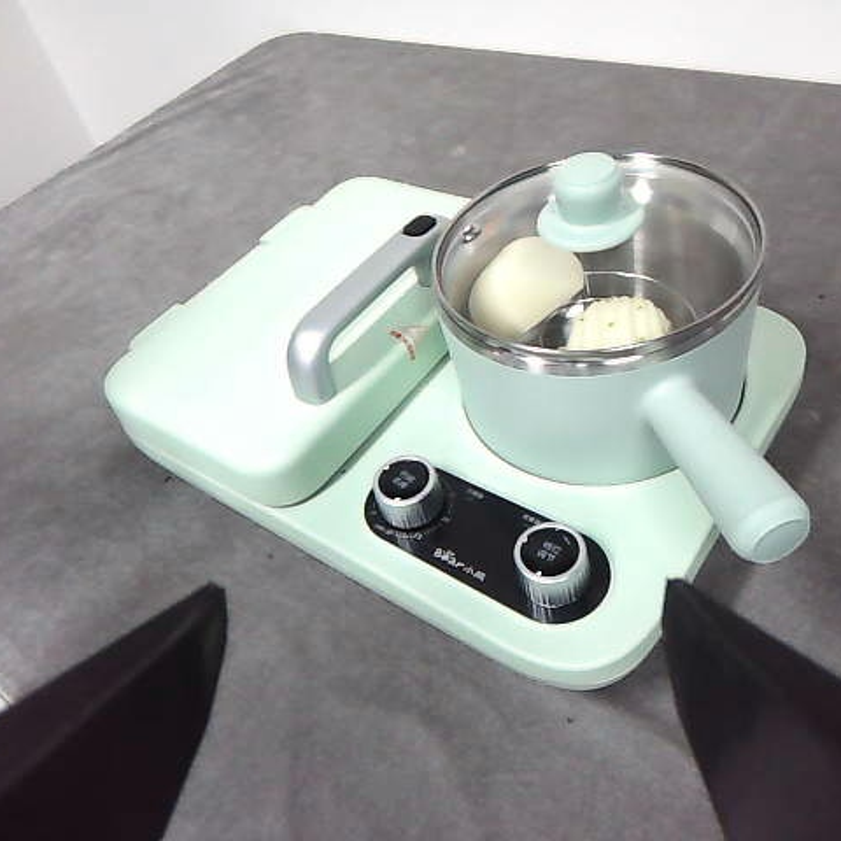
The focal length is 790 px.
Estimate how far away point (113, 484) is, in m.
0.540
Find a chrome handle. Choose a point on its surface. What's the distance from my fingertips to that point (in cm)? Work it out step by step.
Where the fingertips would meet: pixel (449, 608), depth ≈ 12.3 cm
Chrome handle: pixel (407, 249), depth ≈ 44.4 cm
Forward = object depth − fingertip depth = 44.4 − 12.3 = 32.1 cm
Right of the fingertips ≈ -2.1 cm
Down from the fingertips ≈ -12.5 cm
Straight-line distance = √(forward² + right² + down²) = √(32.1² + (-2.1)² + (-12.5)²) = 34.5 cm
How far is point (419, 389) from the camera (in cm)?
46.5
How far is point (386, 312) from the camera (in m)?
0.443
